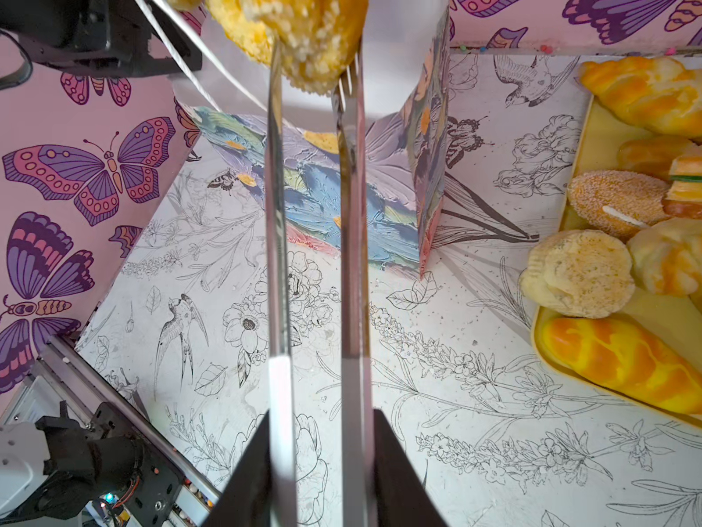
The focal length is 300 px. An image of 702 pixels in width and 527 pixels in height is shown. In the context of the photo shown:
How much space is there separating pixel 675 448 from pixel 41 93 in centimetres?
89.8

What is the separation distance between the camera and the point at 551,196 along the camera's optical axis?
39.2cm

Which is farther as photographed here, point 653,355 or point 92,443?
point 92,443

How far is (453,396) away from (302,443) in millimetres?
190

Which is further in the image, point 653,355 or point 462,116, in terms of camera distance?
point 462,116

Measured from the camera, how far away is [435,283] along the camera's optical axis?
0.392 m

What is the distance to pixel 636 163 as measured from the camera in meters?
0.358

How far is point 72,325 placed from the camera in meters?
0.569

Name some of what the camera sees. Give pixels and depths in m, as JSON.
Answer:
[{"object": "flat yellow tray", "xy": [660, 326], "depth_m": 0.321}]

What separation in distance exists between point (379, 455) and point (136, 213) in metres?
0.743

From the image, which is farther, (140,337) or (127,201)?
(127,201)

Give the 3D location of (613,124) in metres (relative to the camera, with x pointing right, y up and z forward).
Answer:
(0.323, 0.161, 0.394)

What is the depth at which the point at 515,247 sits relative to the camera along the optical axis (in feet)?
1.257

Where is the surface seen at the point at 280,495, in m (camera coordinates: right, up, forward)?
(-0.017, -0.050, 0.068)

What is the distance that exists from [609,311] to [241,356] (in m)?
0.432

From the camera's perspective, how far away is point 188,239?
532mm

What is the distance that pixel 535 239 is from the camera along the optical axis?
1.251 feet

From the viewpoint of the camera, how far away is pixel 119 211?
58.5cm
